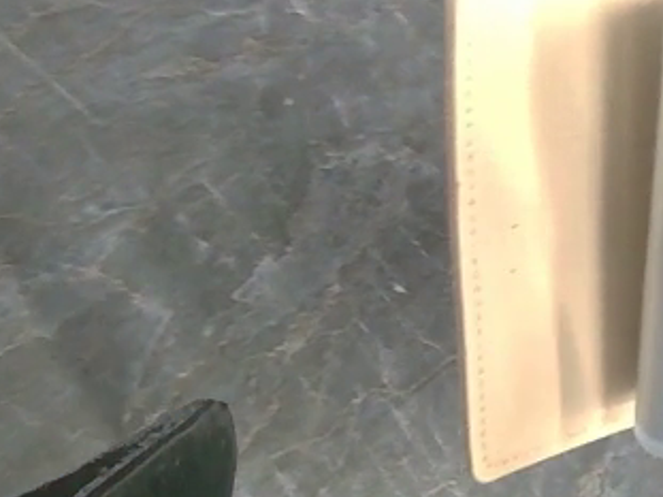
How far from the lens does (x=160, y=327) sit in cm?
28.6

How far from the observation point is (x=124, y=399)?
0.27 meters

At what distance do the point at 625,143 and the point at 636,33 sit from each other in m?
0.02

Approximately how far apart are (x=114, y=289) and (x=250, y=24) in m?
0.11

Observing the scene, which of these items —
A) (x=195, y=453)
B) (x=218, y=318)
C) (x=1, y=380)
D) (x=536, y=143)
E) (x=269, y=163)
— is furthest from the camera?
(x=269, y=163)

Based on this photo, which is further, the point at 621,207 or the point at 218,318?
the point at 218,318

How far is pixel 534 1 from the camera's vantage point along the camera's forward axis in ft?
0.54

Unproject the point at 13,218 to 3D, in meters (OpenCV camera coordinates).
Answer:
(-0.086, -0.008, 0.278)

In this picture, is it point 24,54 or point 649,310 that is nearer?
point 649,310

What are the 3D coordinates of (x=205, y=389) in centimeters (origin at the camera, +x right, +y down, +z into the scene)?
(-3.6, 4.2, 28.5)

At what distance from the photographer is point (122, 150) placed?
30.0 cm

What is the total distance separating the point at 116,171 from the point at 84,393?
0.225ft

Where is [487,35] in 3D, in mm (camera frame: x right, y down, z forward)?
(28, -38, 163)

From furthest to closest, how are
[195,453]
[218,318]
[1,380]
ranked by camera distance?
[218,318] > [1,380] > [195,453]

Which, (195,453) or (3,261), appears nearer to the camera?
(195,453)

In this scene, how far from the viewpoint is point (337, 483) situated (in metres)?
0.29

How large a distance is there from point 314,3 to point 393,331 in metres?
0.13

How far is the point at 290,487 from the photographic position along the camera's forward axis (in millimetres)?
287

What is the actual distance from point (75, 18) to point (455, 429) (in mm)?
181

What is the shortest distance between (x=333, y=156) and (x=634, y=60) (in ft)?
0.56

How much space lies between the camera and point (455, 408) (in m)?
0.32

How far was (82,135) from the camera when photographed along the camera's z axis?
0.968ft

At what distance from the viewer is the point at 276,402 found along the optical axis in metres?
0.29
